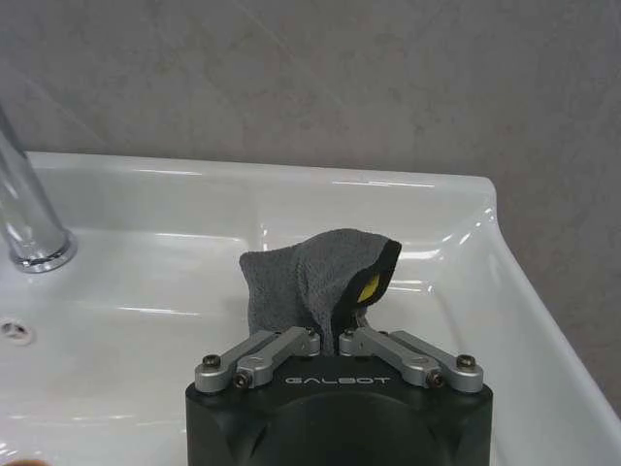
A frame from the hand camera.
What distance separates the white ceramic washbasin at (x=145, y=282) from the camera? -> about 31.8 cm
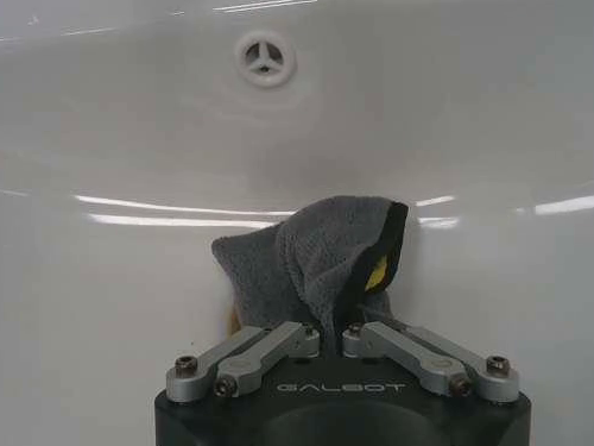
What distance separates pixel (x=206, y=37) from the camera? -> about 21.6 cm
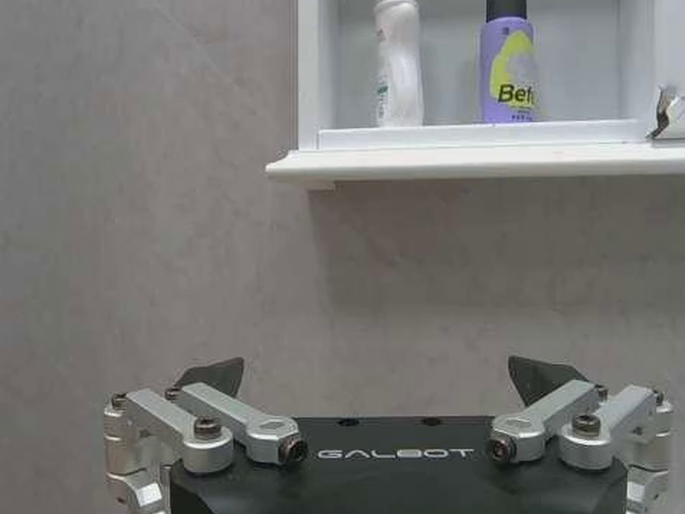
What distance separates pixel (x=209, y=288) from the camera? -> about 60.1 cm
